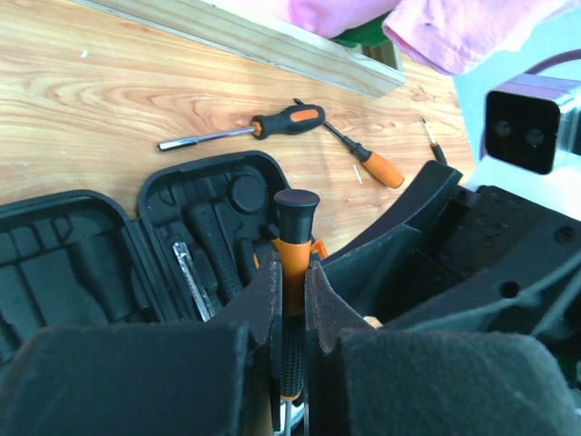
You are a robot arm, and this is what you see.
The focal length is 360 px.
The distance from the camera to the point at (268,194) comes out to 35.5 centimetres.
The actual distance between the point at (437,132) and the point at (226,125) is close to 43.3 centimetres.
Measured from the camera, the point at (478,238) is 18.0 centimetres away.
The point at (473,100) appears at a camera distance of 74.1 centimetres.
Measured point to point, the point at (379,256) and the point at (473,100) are 69.8 centimetres apart.
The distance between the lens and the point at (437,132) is 63.4 centimetres.
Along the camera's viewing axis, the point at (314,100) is 44.3 centimetres out.
